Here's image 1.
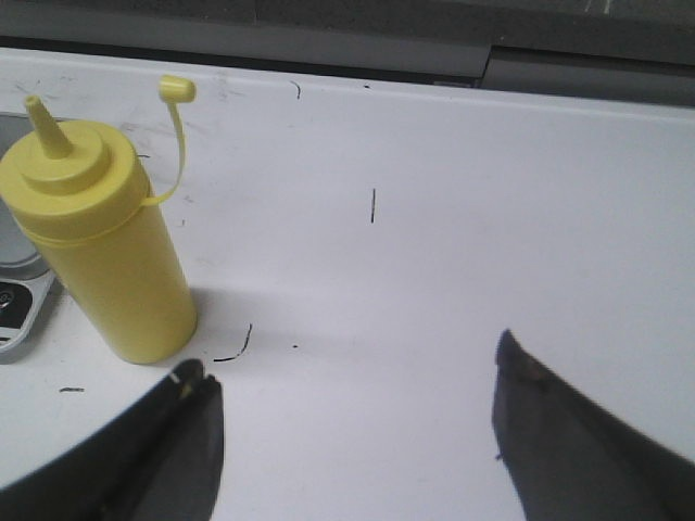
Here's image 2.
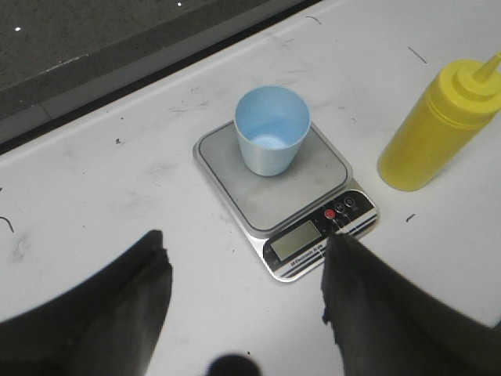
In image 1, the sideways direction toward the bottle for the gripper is left.
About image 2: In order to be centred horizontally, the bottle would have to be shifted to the left.
